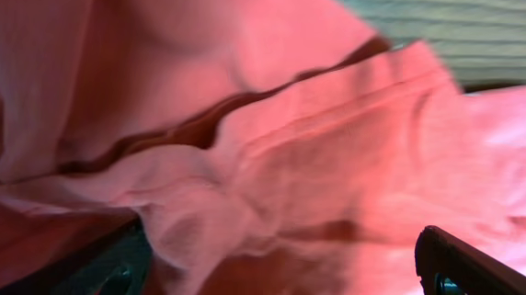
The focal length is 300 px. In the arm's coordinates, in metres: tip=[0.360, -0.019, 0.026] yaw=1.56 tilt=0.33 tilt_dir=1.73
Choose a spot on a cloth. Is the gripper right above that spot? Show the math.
Cloth: pixel (184, 153)
Going straight down, the gripper lands at: (258, 182)
Error right in the image ≈ -0.027 m
Error up in the image ≈ 0.018 m
Image right, in the arm's axes = (cos(yaw), sin(yaw)) = (cos(1.56), sin(1.56)) = (0.011, 1.000)
Image up, in the arm's axes = (-sin(yaw), cos(yaw)) = (-1.000, 0.011)
Move = error right · image right + error up · image up = -0.027 · (0.011, 1.000) + 0.018 · (-1.000, 0.011) = (-0.018, -0.027) m
New position = tip + move = (0.360, -0.019) + (-0.018, -0.027) = (0.342, -0.046) m
Distance to move = √((-0.018)² + (-0.027)²) = 0.032 m
Lined up (within 0.02 m)? 0.032 ≥ 0.02, so no
